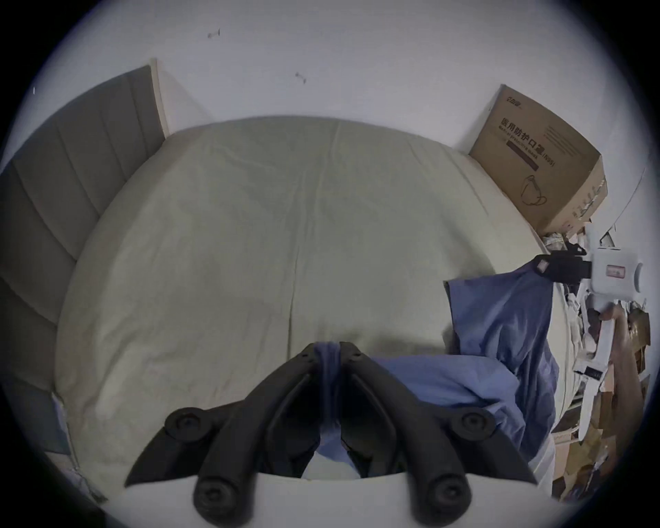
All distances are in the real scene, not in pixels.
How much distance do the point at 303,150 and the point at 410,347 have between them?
1.625ft

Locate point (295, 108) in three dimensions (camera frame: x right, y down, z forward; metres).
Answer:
(-0.136, -0.617, 0.605)

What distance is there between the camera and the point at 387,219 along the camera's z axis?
345 millimetres

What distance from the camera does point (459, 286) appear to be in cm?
28.1

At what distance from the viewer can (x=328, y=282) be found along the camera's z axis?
259 millimetres

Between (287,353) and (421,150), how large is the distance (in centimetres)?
77.7

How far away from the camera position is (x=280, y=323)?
0.221 m

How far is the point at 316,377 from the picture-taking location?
0.083 metres

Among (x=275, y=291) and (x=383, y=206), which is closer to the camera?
(x=275, y=291)

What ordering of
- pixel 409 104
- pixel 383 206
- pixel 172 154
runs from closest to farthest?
pixel 383 206, pixel 172 154, pixel 409 104

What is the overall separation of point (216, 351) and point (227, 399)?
5.8 centimetres

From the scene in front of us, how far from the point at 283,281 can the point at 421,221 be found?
0.288 meters

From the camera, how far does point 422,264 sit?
0.985ft

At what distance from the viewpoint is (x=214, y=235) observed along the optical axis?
0.900 feet

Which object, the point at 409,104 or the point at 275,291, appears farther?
the point at 409,104

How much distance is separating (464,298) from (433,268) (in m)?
0.072

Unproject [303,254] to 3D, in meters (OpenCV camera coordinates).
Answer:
(-0.038, -0.015, 0.278)

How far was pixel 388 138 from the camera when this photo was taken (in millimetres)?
603

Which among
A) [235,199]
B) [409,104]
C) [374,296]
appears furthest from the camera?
[409,104]

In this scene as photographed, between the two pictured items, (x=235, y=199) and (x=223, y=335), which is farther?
(x=235, y=199)

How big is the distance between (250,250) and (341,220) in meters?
0.156

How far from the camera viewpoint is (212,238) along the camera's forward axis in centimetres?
27.1

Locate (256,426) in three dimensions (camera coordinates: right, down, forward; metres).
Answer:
(-0.023, 0.050, 0.044)
